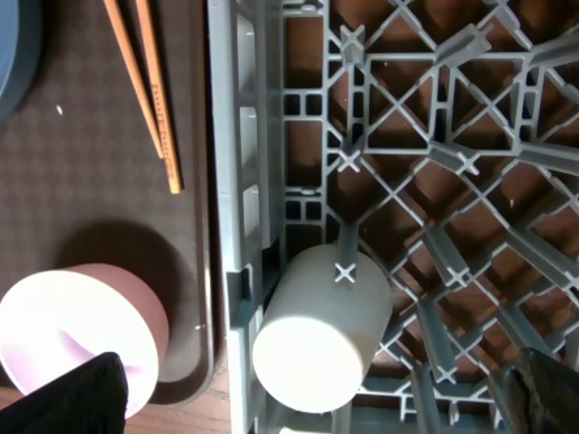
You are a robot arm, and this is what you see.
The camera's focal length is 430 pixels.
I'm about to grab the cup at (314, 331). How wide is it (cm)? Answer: 6.3 centimeters.
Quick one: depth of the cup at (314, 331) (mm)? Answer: 209 millimeters.
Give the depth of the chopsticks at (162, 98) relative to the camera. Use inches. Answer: 10.8 inches.
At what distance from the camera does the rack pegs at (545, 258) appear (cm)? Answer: 23.5 centimeters.
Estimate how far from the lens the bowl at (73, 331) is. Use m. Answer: 0.330 meters.
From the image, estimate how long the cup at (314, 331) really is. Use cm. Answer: 9.0 centimeters.
